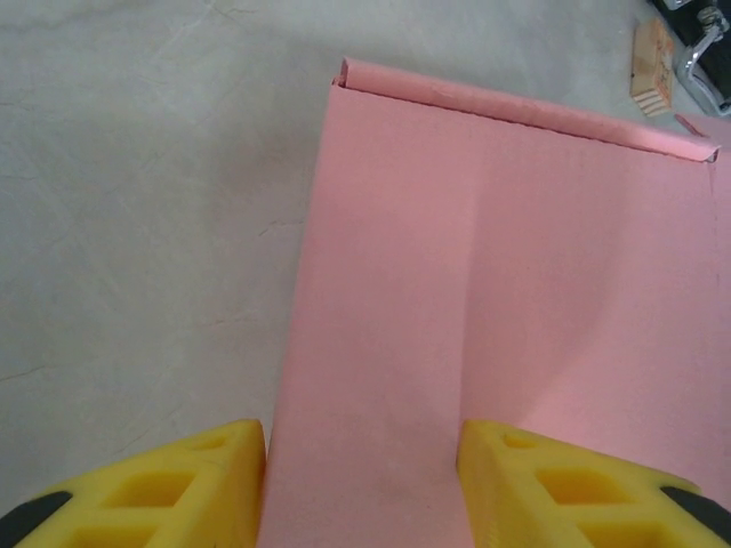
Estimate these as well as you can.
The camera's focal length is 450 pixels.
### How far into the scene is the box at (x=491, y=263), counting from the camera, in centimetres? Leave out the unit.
10.6

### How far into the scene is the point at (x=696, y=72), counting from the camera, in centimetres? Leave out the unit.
37.4

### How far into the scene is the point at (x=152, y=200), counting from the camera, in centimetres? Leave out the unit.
11.1

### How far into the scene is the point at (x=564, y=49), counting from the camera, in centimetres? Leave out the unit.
25.1

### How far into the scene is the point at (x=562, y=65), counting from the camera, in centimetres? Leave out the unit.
24.8

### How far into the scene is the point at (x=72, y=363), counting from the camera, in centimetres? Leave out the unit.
9.8

